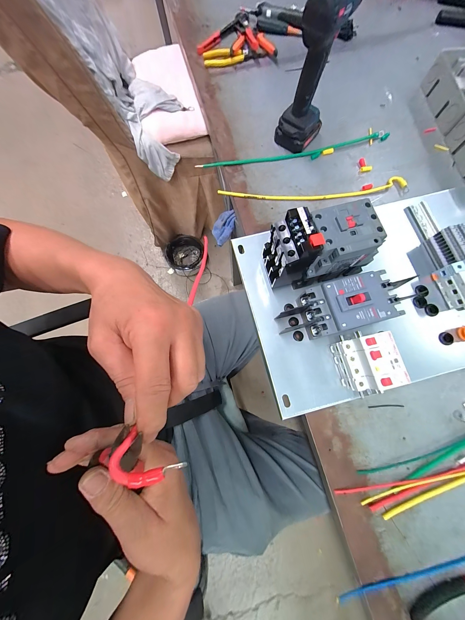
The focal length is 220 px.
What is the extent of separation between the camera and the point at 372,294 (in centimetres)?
31.8

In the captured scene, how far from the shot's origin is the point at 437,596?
28.5 centimetres

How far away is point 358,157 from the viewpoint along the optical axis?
0.479 metres

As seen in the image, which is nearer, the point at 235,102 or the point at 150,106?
the point at 235,102

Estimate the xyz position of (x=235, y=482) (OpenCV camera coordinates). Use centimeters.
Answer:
(0.5, 31.1, 39.2)

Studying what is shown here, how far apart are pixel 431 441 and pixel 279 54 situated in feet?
3.009

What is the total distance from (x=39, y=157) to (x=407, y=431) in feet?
6.790

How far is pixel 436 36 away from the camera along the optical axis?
1.909ft

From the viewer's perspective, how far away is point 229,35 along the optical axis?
22.66 inches

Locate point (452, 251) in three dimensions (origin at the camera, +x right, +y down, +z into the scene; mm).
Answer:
(367, -98, 362)

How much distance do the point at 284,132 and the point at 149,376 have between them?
1.819 feet

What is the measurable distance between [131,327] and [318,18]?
49.2 cm

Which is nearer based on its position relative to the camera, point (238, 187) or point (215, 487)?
point (215, 487)

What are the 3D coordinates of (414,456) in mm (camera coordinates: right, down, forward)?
(277, 222, 330)

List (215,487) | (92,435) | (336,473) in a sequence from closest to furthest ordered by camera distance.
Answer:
(92,435) < (336,473) < (215,487)

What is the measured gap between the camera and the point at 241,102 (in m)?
0.538

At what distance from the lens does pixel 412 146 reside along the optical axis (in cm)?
49.3

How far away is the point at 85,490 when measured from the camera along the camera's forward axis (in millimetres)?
167

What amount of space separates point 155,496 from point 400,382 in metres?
0.311

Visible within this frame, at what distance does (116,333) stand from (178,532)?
182mm

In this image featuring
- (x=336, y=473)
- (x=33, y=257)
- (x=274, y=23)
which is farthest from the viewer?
(x=274, y=23)

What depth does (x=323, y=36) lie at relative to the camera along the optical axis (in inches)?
12.68

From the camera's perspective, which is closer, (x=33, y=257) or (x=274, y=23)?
(x=33, y=257)
